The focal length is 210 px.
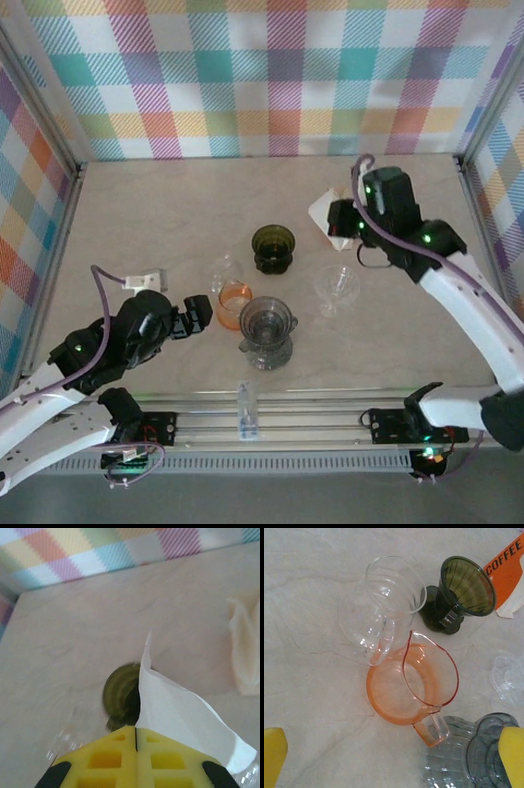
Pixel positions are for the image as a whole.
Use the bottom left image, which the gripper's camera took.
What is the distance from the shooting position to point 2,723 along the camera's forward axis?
555 millimetres

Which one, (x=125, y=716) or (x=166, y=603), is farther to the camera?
(x=166, y=603)

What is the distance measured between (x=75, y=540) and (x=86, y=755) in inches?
23.57

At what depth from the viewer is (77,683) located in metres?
0.503

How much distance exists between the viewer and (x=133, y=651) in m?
0.473

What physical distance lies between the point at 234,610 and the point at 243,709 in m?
0.160

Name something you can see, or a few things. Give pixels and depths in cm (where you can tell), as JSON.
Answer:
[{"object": "dark green dripper", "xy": [121, 694], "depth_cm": 38.2}, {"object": "cream folded paper", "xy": [254, 652], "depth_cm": 29.2}, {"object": "white paper coffee filter", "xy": [179, 717]}]

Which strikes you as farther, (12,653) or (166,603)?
(12,653)

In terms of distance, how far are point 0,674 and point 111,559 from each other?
0.470m

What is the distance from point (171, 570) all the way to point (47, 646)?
388 mm

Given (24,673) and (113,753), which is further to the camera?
(24,673)

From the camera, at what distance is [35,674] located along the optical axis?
576 mm

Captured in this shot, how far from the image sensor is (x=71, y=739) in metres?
0.449

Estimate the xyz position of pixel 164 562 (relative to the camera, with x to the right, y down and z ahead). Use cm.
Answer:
(8.8, -24.4, 54.0)

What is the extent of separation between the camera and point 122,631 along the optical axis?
50.9 cm

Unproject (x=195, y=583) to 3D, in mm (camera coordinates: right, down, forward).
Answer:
(148, -167, 474)

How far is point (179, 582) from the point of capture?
493 mm

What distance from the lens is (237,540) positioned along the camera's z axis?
0.464m
